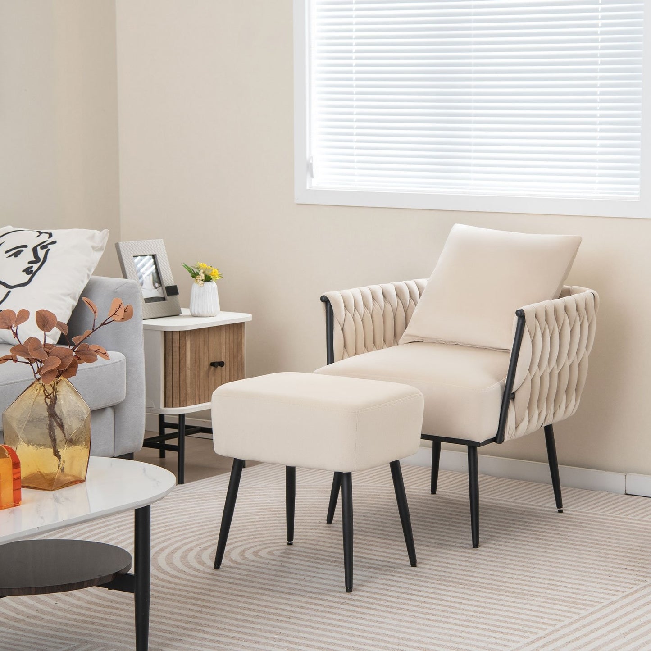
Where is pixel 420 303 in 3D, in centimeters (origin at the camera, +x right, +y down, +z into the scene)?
(32, -7, 562)

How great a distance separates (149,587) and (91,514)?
56 cm

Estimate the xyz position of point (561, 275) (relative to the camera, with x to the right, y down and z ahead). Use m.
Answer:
(0.75, -0.16, 5.31)

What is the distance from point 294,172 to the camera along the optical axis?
6.74m

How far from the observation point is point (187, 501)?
555 cm

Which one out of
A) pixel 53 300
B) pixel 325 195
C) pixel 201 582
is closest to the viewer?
pixel 201 582

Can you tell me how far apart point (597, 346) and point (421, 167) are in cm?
106

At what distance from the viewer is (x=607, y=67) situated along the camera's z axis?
18.7ft

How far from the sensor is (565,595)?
165 inches

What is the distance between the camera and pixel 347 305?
5.31m

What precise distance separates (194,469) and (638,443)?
169 cm

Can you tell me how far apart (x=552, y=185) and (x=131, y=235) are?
2.26 m

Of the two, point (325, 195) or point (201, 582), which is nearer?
point (201, 582)

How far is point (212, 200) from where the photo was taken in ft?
23.4

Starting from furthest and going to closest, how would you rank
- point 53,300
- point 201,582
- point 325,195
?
1. point 325,195
2. point 53,300
3. point 201,582

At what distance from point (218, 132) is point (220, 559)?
9.62 ft

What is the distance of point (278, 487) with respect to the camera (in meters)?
5.84

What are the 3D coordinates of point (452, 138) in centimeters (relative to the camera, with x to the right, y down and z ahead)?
(48, -70, 627)

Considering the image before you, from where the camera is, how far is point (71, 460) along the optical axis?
3467 millimetres

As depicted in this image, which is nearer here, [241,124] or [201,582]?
[201,582]

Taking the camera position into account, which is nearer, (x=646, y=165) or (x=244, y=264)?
(x=646, y=165)

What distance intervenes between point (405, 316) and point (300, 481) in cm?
74

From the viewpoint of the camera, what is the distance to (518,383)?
4828 millimetres
